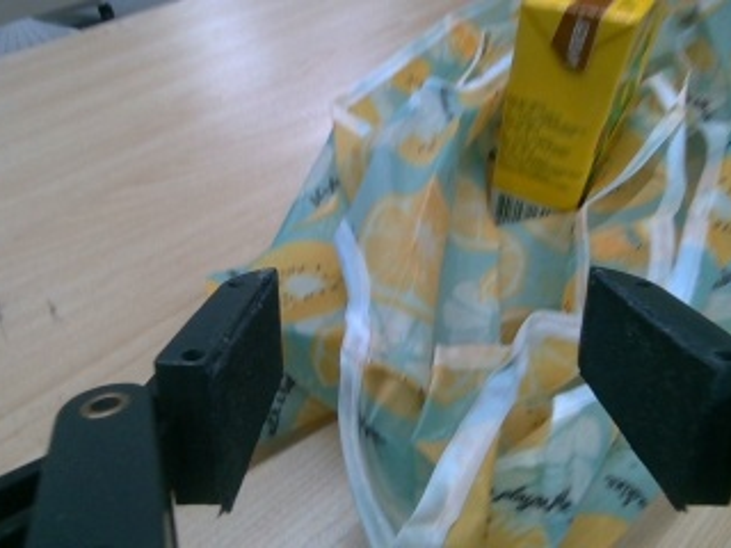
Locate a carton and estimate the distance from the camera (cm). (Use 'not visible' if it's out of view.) 567,103, 18.6 cm
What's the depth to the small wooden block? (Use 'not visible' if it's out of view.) not visible
